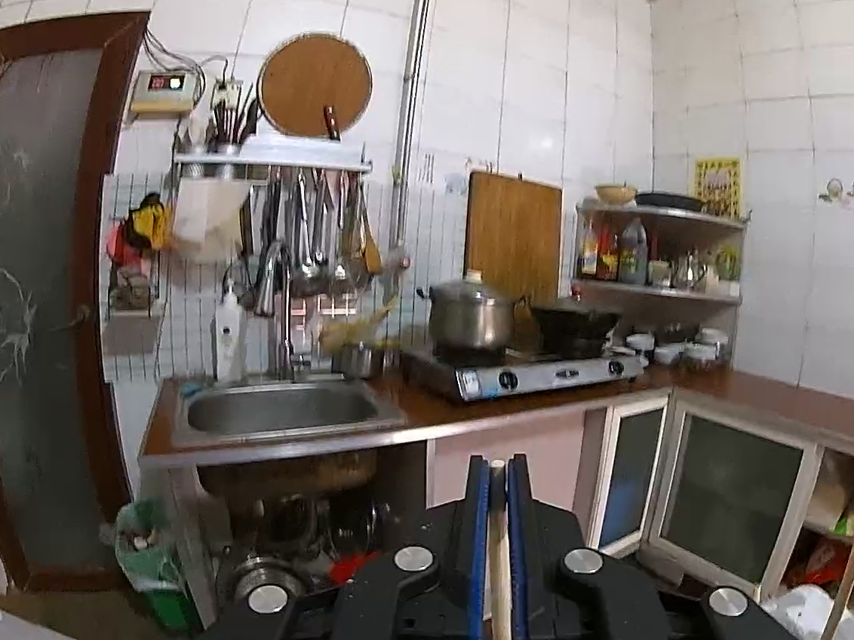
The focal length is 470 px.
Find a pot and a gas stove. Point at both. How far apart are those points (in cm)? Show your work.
Pot: at (468, 313), depth ≈ 123.1 cm
Gas stove: at (519, 374), depth ≈ 120.6 cm
Gap across the image ≈ 20.8 cm
Depth gap = 123.1 - 120.6 = 2.5 cm
Total distance = sqrt(gap across the image^2 + depth gap^2) = sqrt(20.8^2 + 2.5^2) = 20.9 cm
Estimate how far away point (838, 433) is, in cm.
103.9
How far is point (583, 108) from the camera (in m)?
1.83
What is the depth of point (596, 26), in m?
1.78
